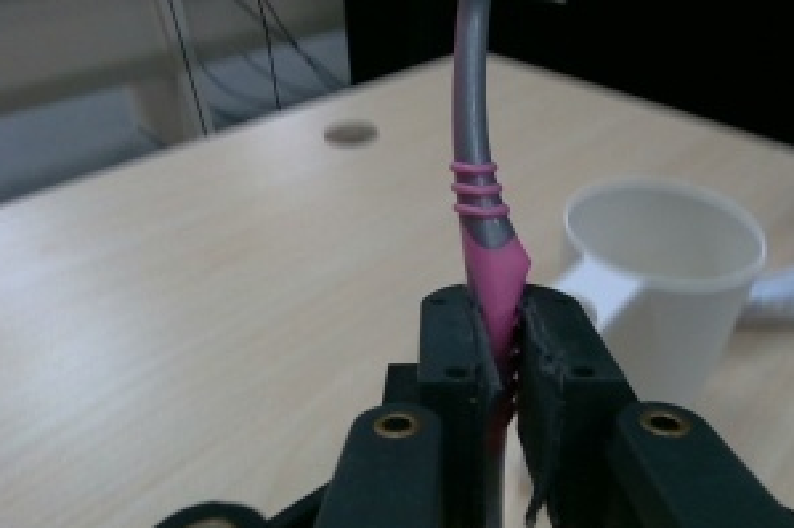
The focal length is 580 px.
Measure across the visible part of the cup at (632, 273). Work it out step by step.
Actual size ~ 6.8 cm
Endpoints: (566, 242), (734, 322)
Apparent size = sqrt((734 - 566)**2 + (322 - 242)**2) = 186 px
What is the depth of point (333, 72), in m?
1.842
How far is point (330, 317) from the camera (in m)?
0.324
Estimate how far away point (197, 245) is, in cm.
37.7
